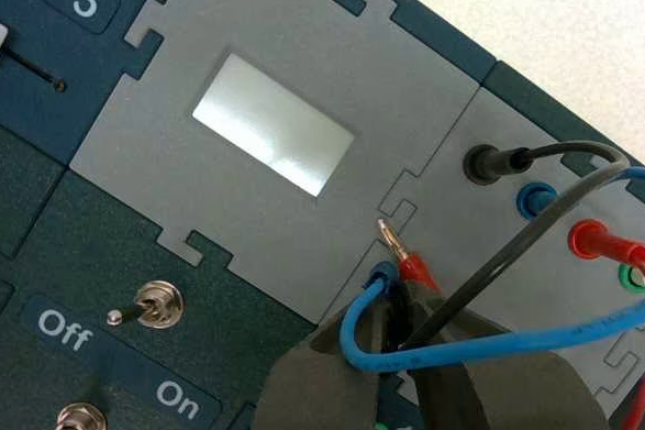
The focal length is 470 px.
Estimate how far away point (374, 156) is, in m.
0.157
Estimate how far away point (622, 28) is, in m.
0.238
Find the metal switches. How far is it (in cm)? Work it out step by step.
Pixel: (160, 305)
Opposite edges: (145, 326), (148, 282)
Size in pixels = sqrt((148 - 145)^2 + (326 - 282)^2) = 44 px
True size: about 1.5 cm
Distance from the camera = focal length * true size / size in pixels = 470 * 1.5 / 44 = 16.0 cm
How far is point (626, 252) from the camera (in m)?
0.134
